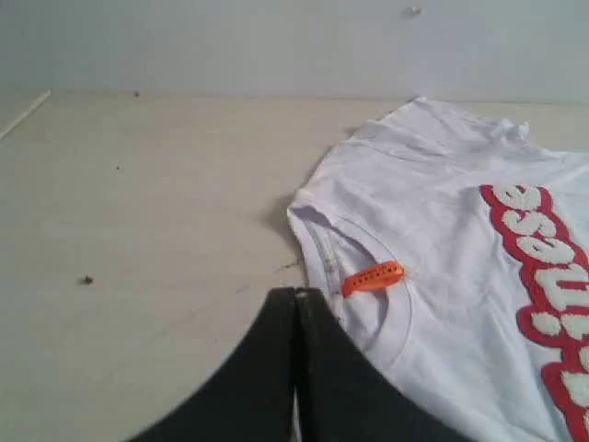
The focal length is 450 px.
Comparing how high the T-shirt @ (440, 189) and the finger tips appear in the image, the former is higher.
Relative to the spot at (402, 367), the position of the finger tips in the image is higher.
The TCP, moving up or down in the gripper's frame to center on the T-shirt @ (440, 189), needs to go 8.6 cm down.
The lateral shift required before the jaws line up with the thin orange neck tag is 6.8 cm right.
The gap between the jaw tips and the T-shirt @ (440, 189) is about 39.7 cm.
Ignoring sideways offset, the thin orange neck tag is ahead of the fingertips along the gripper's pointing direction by 21.1 cm.
